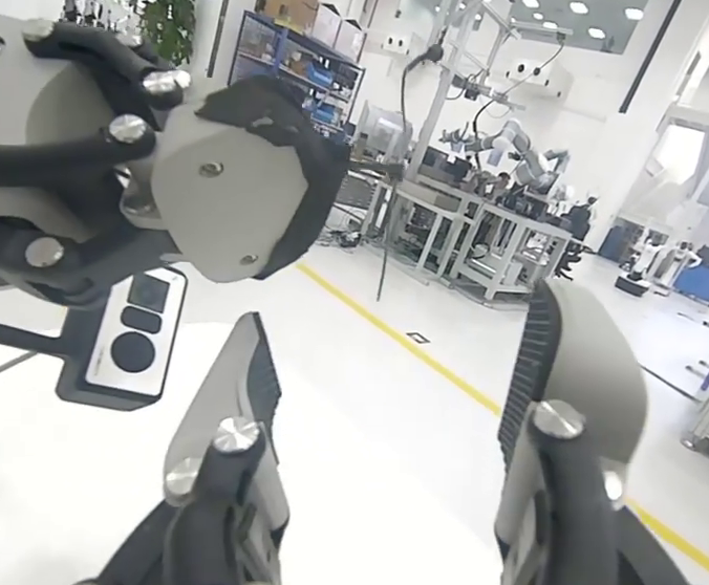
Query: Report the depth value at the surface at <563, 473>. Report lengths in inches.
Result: 2.8 inches
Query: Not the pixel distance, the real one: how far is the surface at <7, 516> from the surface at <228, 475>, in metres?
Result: 0.362 metres
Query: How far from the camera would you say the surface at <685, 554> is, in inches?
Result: 65.1 inches
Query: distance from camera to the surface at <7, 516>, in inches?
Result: 13.4 inches
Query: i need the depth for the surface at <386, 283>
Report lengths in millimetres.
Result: 3623 millimetres
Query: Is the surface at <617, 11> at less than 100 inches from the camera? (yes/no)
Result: no
